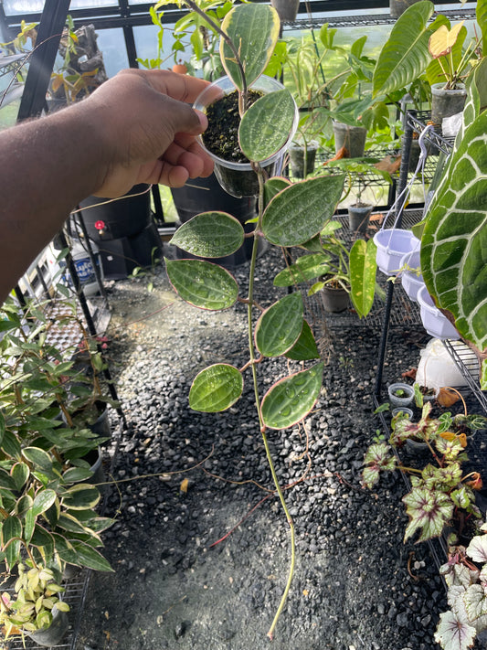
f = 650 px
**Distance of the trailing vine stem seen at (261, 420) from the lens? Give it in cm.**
around 67.7 centimetres

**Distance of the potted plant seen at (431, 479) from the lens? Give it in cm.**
around 109.0 centimetres

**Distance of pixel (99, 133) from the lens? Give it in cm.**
around 60.1 centimetres

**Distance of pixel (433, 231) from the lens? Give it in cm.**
around 52.9 centimetres

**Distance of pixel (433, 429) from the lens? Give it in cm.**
around 115.1 centimetres

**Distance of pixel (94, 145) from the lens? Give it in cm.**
around 59.2 centimetres

